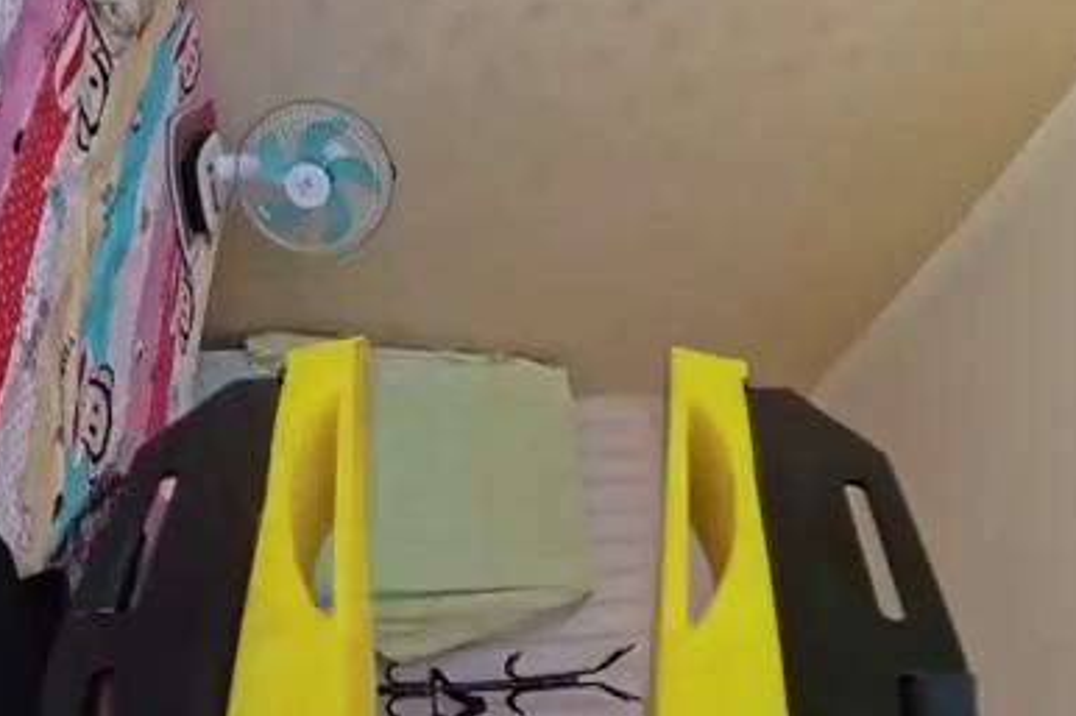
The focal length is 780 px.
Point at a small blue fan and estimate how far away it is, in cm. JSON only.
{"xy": [310, 182], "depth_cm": 188.9}
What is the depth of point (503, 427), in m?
3.17
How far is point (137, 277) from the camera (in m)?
1.50
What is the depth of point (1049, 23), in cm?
197.7
